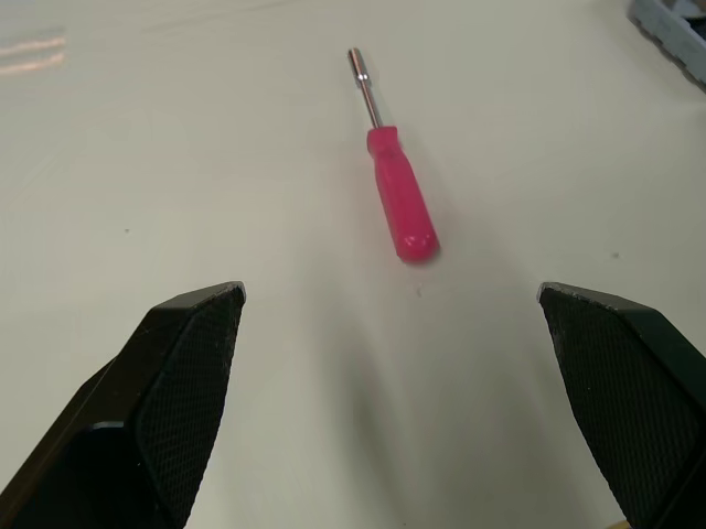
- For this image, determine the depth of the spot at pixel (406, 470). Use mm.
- 164 millimeters
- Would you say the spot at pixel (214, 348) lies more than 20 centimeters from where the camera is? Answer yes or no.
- No
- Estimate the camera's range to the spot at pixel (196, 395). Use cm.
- 7.2 centimeters
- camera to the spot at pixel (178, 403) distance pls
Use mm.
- 65 millimeters
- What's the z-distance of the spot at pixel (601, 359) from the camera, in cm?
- 7.7 centimeters
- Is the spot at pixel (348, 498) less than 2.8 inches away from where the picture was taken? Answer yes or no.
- No
